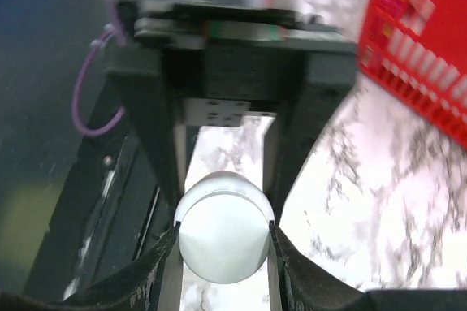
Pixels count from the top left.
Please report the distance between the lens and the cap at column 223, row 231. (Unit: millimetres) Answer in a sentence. The camera sees the cap at column 223, row 231 at a depth of 132 mm.
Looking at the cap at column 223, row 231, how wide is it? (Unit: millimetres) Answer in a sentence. Width-wise, the cap at column 223, row 231 comes in at 44 mm.
